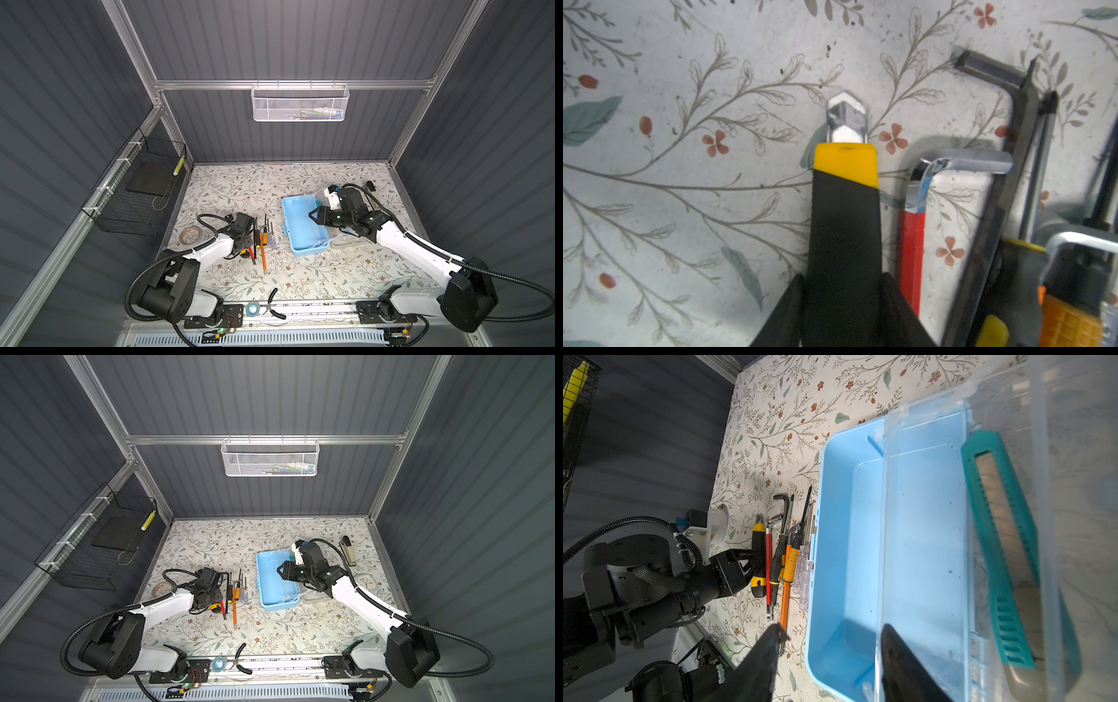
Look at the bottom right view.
- Tell me how the hand must move, in its own frame, to be at the teal utility knife at (x=998, y=550).
- 10.9 centimeters to the right / 1.8 centimeters up / 4.1 centimeters forward.
- Give the horizontal offset in the image from the fingertips to the open light-blue tool box at (x=821, y=505).
- 0.9 centimeters to the left.
- how far ahead of the gripper tips is the open light-blue tool box at (x=821, y=505) along its axis
- 16.0 centimeters.
